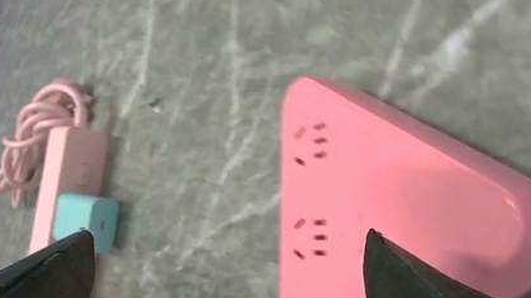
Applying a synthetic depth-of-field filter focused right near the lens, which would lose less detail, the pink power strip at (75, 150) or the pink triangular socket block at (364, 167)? the pink triangular socket block
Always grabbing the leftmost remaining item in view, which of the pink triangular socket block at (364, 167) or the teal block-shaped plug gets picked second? the pink triangular socket block
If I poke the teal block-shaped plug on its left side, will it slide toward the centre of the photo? yes
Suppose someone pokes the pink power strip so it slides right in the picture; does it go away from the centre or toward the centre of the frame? toward the centre
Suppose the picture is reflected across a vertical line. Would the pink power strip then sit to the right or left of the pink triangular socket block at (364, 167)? right
